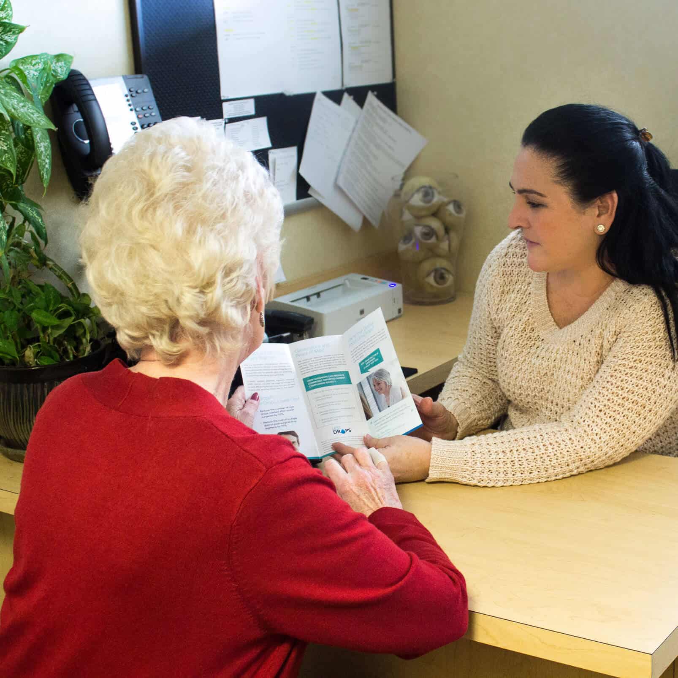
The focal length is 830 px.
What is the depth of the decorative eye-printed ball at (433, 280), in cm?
250.6
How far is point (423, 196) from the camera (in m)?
2.469
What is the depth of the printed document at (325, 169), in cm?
240.0
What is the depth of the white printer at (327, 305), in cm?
220.1
